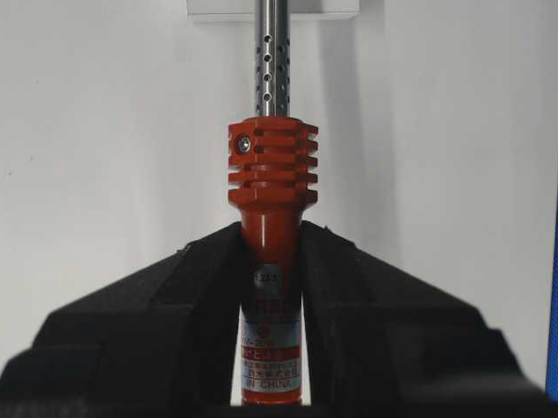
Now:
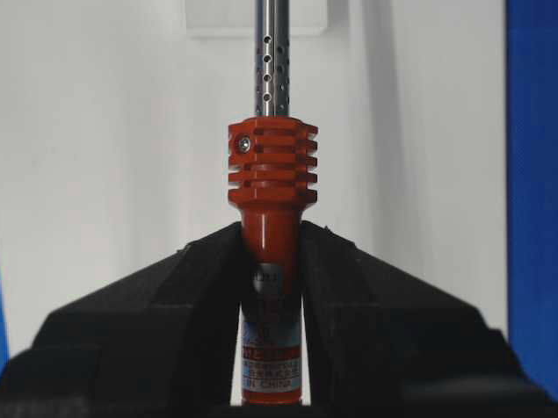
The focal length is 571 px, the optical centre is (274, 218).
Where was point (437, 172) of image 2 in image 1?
[479, 181]
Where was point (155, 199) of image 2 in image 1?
[151, 214]
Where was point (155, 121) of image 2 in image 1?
[151, 124]
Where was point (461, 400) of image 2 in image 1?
on the gripper
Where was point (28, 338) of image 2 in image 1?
hidden
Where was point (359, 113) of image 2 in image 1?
[392, 113]
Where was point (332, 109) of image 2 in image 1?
[360, 108]
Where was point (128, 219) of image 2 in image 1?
[121, 237]
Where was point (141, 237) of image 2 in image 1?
[137, 257]
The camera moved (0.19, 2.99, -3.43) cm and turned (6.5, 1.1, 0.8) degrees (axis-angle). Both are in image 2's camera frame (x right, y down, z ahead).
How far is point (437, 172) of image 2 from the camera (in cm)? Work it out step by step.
Match in image 1: (479, 181)
Lens distortion: small
Corrected for the turn = (479, 181) rotated by (-6.5, -1.1, -0.8) degrees = (466, 243)
Shift in y = 243 - 172 = 71 px
Pixels from centre = 243 - 218 = 25 px
Depth = (focal length * move down - pixels from centre * move ahead) / shift = (571 * 2.99 - 25 * (-3.43)) / 71 = (1707.29 - (-85.75)) / 71 = 1793.04 / 71 = 25.3 cm
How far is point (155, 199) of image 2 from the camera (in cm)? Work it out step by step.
Match in image 1: (151, 214)
Lens distortion: small
Corrected for the turn = (151, 214) rotated by (-6.5, -1.1, -0.8) degrees = (139, 281)
Shift in y = 281 - 199 = 82 px
Pixels from centre = 281 - 218 = 63 px
Depth = (focal length * move down - pixels from centre * move ahead) / shift = (571 * 2.99 - 63 * (-3.43)) / 82 = (1707.29 - (-216.09)) / 82 = 1923.38 / 82 = 23.5 cm
